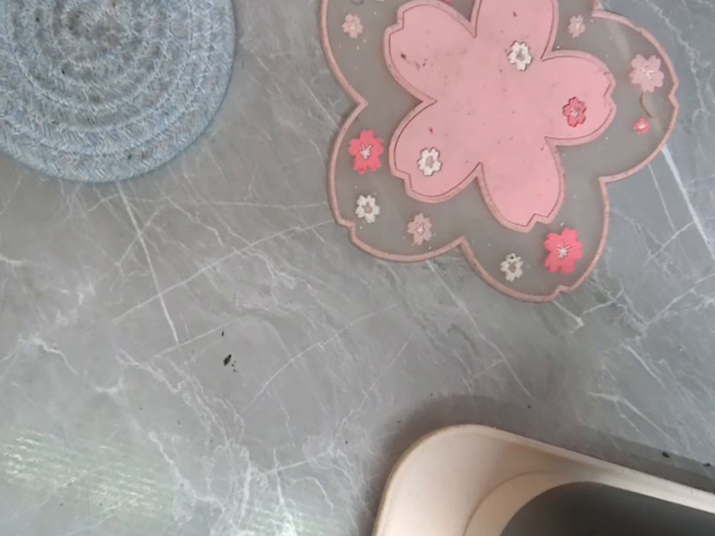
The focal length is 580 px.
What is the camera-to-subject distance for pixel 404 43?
0.824 ft

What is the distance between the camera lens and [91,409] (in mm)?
213

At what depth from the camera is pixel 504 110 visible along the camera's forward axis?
10.14 inches

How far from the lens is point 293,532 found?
0.22 metres

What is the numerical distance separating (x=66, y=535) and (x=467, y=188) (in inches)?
8.18

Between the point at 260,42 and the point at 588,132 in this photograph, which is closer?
the point at 260,42

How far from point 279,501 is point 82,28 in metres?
0.19

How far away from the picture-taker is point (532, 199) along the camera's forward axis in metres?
0.26

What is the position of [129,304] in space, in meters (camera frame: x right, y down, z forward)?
(-0.091, 0.014, 0.220)

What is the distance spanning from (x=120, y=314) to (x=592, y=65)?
0.22m

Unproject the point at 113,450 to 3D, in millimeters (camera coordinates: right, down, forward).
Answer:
(-97, 67, 213)

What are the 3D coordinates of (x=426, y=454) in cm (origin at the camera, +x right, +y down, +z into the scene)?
(2.6, 7.1, 23.1)

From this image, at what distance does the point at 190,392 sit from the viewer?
0.22 m

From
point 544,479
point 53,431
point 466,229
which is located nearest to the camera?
point 53,431

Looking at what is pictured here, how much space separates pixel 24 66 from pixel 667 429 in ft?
0.98

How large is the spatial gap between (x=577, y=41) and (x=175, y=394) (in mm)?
216

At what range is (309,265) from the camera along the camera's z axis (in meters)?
0.24

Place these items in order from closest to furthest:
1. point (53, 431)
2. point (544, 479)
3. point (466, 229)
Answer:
point (53, 431), point (544, 479), point (466, 229)

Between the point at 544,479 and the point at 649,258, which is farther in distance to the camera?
the point at 649,258

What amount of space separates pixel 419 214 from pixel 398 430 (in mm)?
83

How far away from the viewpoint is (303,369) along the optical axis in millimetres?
232

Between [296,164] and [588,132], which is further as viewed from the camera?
[588,132]

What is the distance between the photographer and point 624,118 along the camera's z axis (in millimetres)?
269
